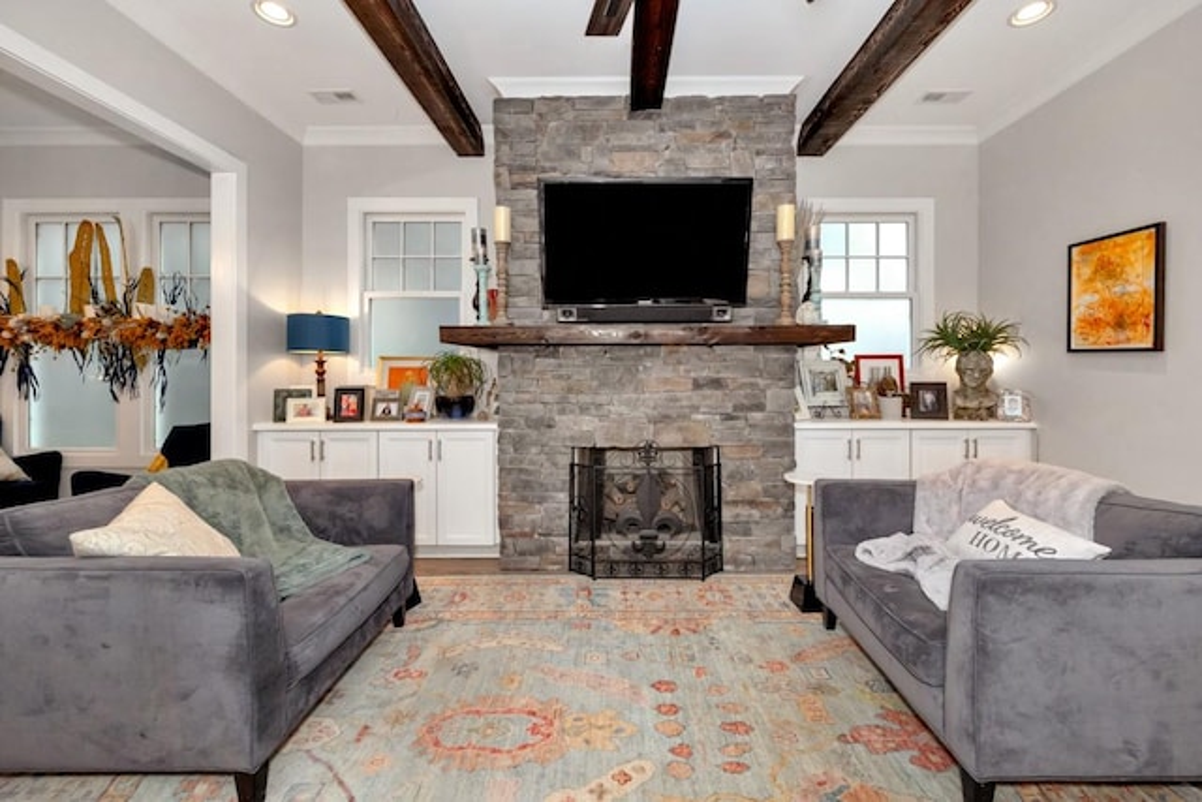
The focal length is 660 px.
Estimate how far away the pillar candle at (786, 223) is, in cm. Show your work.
Edge pixels: (786, 203), (785, 242)
Physical size ≈ 22.1 cm
Apparent size = √((786 - 785)² + (242 - 203)²) = 39 px
Depth = focal length · physical size / apparent size = 660 · 22.1 / 39 = 374.0 cm
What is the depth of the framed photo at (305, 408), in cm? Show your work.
Edge pixels: (285, 410), (326, 409)
Physical size ≈ 25.4 cm
Apparent size = √((326 - 285)² + (410 - 409)²) = 41 px
Depth = focal length · physical size / apparent size = 660 · 25.4 / 41 = 408.9 cm
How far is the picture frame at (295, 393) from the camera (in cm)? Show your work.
Edge pixels: (273, 396), (312, 396)
Physical size ≈ 24.8 cm
Apparent size = 312 - 273 = 39 px
Depth = focal length · physical size / apparent size = 660 · 24.8 / 39 = 419.7 cm
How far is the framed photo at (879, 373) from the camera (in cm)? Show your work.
Edge pixels: (854, 373), (904, 373)
Physical size ≈ 33.9 cm
Apparent size = 904 - 854 = 50 px
Depth = focal length · physical size / apparent size = 660 · 33.9 / 50 = 447.5 cm
